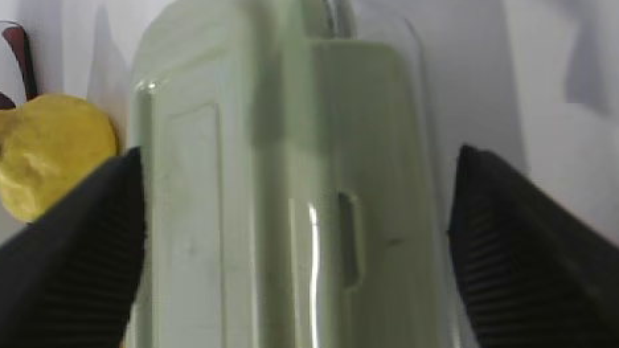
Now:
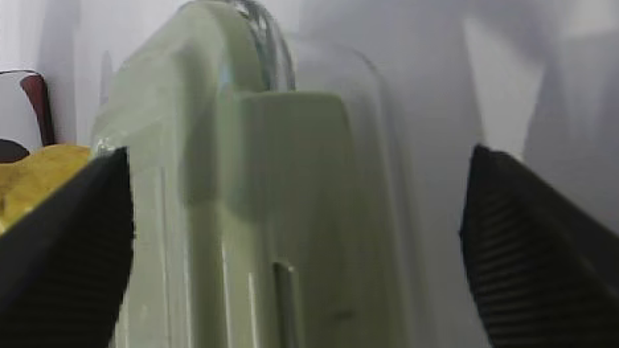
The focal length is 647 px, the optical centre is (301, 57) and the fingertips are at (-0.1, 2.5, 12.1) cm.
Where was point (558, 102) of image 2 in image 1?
[593, 60]
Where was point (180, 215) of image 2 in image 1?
[245, 155]
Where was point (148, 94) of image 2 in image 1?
[205, 37]
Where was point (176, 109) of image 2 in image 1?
[242, 52]
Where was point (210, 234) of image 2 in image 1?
[277, 174]
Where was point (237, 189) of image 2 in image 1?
[306, 128]
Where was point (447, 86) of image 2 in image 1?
[484, 47]
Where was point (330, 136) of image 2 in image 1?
[388, 83]
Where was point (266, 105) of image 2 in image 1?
[333, 51]
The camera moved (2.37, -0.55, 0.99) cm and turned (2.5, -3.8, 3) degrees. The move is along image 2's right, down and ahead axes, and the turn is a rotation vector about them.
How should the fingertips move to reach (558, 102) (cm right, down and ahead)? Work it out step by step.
In image 1: (593, 60)
Lens distortion: small
Corrected for the turn = (593, 60) rotated by (-2.5, 3.8, -3) degrees = (647, 72)
Parallax in x = 647 - 558 = 89 px
Pixels from centre = 647 - 301 = 346 px
Depth = (focal length * move right - pixels from centre * move ahead) / parallax = (647 * 2.37 - 346 * 0.99) / 89 = (1533.39 - 342.54) / 89 = 1190.85 / 89 = 13.4 cm
Right of the camera = (x - centre x) * depth / focal length = (558 - 301) * 13.4 / 647 = 5.3 cm
Down from the camera = (y - centre y) * depth / focal length = (102 - 57) * 13.4 / 647 = 0.9 cm
Offset = (right, down, depth) - fingertips = (5.3, 0.9, 13.4) - (-0.1, 2.5, 12.1) = (5.4, -1.6, 1.3) cm
Is that point where the fingertips would close? no
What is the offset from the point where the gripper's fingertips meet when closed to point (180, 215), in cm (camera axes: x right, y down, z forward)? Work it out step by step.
In image 1: (245, 155)
Lens distortion: small
Corrected for the turn = (245, 155) rotated by (-2.5, 3.8, -3) degrees = (294, 185)
Parallax in x = 294 - 180 = 114 px
Pixels from centre = 294 - 301 = -7 px
Depth = (focal length * move right - pixels from centre * move ahead) / parallax = (647 * 2.37 - (-7) * 0.99) / 114 = (1533.39 - (-6.93)) / 114 = 1540.32 / 114 = 13.5 cm
Right of the camera = (x - centre x) * depth / focal length = (180 - 301) * 13.5 / 647 = -2.5 cm
Down from the camera = (y - centre y) * depth / focal length = (215 - 57) * 13.5 / 647 = 3.3 cm
Offset = (right, down, depth) - fingertips = (-2.5, 3.3, 13.5) - (-0.1, 2.5, 12.1) = (-2.4, 0.8, 1.4) cm
Is that point where the fingertips would close? maybe
